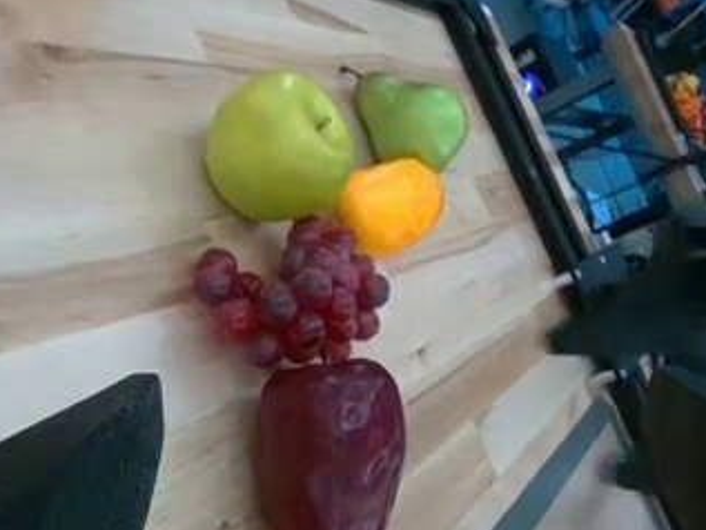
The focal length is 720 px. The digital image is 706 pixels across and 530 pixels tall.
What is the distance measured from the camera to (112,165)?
0.327 m

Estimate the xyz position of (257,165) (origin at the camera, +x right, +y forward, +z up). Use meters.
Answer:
(-0.047, 0.358, 0.049)

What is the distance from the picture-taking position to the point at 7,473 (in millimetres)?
71

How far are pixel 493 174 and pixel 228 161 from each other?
407 millimetres

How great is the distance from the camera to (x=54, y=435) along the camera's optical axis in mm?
81

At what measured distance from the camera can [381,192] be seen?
436 mm

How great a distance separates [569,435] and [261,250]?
14.17 inches

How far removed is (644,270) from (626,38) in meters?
1.765

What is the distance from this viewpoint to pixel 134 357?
0.297m

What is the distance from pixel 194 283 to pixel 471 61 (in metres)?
0.536

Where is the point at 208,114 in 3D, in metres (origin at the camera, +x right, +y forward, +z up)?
(-0.080, 0.396, 0.082)

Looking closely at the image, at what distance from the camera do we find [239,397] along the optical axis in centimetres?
33.4

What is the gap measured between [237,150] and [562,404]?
0.403m

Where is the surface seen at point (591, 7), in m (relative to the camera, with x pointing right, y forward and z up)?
(1.230, 3.765, 1.328)

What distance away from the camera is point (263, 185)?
1.188 feet

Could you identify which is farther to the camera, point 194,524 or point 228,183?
point 228,183

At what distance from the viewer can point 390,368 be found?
44.3cm

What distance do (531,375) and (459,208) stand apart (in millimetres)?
152

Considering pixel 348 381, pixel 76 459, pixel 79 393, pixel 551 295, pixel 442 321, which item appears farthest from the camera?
pixel 551 295

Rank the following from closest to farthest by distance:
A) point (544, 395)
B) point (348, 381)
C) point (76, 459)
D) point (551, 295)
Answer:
point (76, 459) → point (348, 381) → point (544, 395) → point (551, 295)

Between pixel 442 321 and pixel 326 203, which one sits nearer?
pixel 326 203

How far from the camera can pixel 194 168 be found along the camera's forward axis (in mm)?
371

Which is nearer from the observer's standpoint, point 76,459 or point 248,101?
point 76,459
